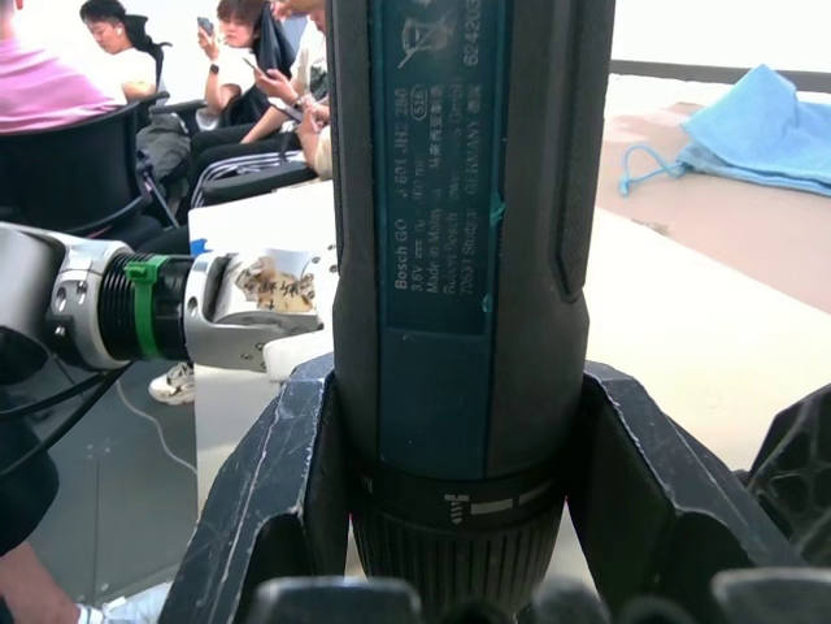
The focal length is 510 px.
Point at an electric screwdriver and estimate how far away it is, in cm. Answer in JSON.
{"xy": [465, 169], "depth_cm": 5.8}
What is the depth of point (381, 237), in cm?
6.2
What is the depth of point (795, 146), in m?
0.481
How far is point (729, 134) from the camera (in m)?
0.522
